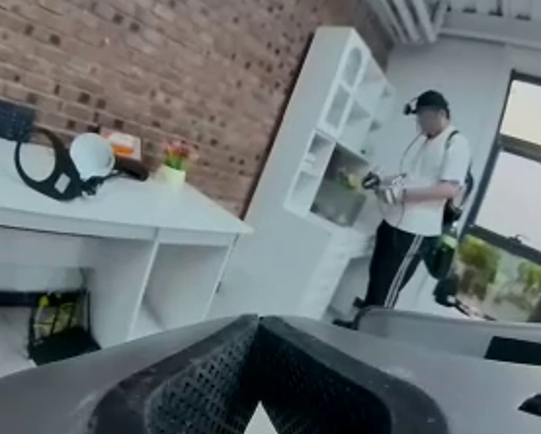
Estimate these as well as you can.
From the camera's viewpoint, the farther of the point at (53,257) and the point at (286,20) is the point at (286,20).
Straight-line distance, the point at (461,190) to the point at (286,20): 1.35 meters.
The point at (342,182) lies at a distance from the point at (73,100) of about 1.92 meters.
